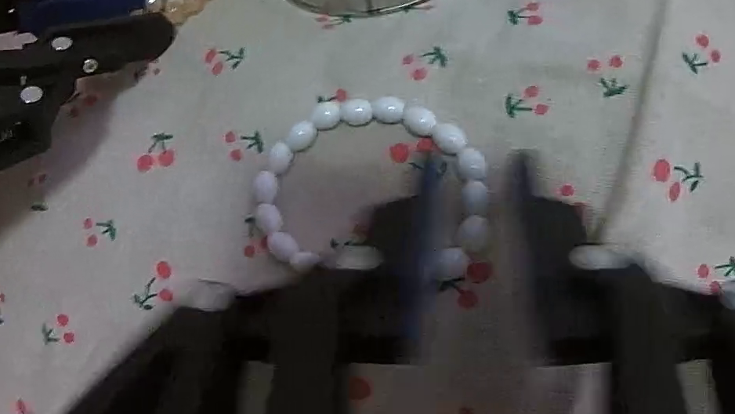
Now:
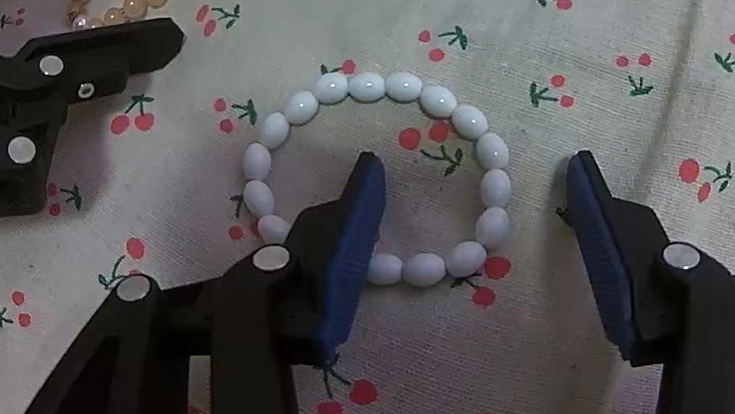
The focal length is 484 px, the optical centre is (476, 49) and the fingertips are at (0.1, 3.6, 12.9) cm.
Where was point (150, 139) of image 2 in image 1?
[171, 172]
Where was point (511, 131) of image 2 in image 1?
[489, 141]
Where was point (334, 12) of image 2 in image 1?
[327, 47]
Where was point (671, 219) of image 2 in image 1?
[647, 218]
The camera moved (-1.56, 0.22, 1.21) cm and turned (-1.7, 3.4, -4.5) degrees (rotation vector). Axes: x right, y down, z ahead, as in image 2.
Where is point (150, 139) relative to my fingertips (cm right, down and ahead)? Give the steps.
Same point in image 1: (171, 172)
Lens distortion: too large to triangulate
Depth ≈ 11.4 cm
Right of the camera ≈ -9.4 cm
Down from the camera ≈ 2.6 cm
From the fingertips = (right, down, depth) − fingertips = (-9.4, 2.6, 11.4) − (0.1, 3.6, 12.9) = (-9.5, -1.0, -1.5) cm
Between the fingers? no
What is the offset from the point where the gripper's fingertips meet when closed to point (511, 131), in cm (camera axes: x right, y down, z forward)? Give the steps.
Same point in image 1: (489, 141)
Lens distortion: small
Corrected for the turn = (489, 141) rotated by (1.7, -3.4, 4.5) degrees = (454, 126)
Disparity in x = 454 − 511 = -57 px
Pixels from centre = 454 − 476 = -22 px
Depth = (focal length × move right − pixels from centre × move ahead) / disparity = (484 × (-1.56) − (-22) × 1.21) / (-57) = (-755.04 − (-26.62)) / (-57) = -728.42 / (-57) = 12.8 cm
Right of the camera = (x − centre x) × depth / focal length = (511 − 476) × 12.8 / 484 = 0.9 cm
Down from the camera = (y − centre y) × depth / focal length = (131 − 49) × 12.8 / 484 = 2.2 cm
From the fingertips = (right, down, depth) − fingertips = (0.9, 2.2, 12.8) − (0.1, 3.6, 12.9) = (0.8, -1.4, -0.1) cm
Between the fingers? maybe
